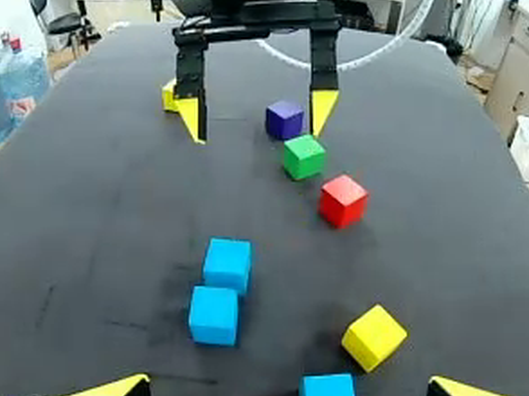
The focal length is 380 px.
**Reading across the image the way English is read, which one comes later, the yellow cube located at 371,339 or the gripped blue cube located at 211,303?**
the yellow cube

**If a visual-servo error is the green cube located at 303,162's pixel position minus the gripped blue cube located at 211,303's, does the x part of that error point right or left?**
right

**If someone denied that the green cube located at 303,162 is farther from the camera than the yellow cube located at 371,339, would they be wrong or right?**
wrong

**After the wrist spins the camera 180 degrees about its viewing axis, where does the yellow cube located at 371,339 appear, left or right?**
left

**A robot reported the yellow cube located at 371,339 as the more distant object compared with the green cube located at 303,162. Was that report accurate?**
no

